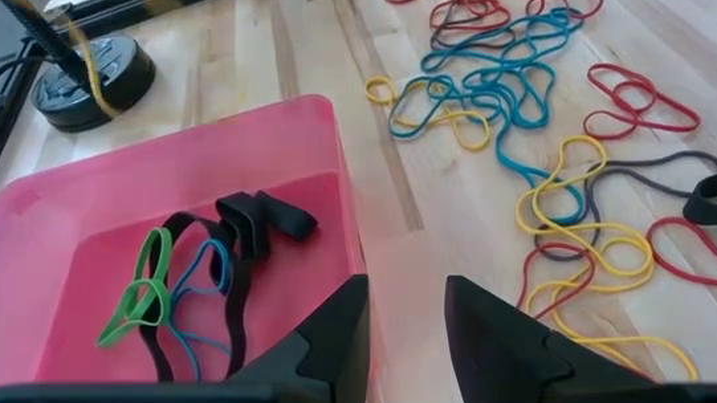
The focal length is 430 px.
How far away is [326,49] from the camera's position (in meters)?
0.431

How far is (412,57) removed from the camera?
390 millimetres

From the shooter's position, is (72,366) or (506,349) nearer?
(506,349)

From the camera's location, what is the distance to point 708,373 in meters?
0.196

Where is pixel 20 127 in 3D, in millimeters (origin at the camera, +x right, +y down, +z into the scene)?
(-375, -81, 485)

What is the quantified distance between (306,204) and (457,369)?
23.6cm

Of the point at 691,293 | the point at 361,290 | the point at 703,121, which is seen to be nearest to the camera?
the point at 361,290

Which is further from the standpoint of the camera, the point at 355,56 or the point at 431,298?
the point at 355,56

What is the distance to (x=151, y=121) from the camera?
434mm

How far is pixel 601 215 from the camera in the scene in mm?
257

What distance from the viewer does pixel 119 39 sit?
0.492 m

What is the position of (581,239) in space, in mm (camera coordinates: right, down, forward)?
(131, 22, 247)

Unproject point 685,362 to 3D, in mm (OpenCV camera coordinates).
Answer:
(160, 78, 200)

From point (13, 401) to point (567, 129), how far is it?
327mm

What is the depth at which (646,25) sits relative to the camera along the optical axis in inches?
13.47

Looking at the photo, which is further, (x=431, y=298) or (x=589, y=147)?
(x=589, y=147)

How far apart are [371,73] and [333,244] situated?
17.8 centimetres

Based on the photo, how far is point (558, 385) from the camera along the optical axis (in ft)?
0.183

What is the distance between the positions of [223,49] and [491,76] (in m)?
0.295

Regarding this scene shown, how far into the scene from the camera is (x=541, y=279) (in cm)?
24.3

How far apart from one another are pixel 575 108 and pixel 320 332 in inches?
11.94

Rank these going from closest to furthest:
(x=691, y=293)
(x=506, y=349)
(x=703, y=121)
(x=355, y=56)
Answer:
(x=506, y=349), (x=691, y=293), (x=703, y=121), (x=355, y=56)

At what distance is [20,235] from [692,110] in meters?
0.480
